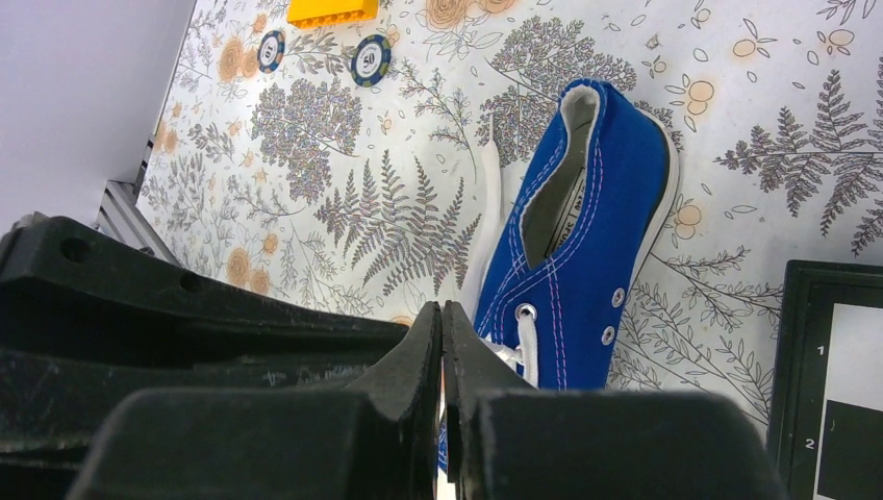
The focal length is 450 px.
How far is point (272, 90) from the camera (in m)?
0.420
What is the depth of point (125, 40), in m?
0.570
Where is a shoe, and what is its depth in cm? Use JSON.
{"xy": [599, 186], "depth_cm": 17.4}
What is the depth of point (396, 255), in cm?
31.8
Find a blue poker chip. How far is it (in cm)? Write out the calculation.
Position in the image: (369, 67)
Edge pixels: (361, 86), (381, 37)
Span in pixels = sqrt((381 - 361)**2 + (86 - 37)**2) = 53 px
Real span ~ 3.9 cm
Depth = focal length * real span / span in pixels = 450 * 3.9 / 53 = 33.1 cm
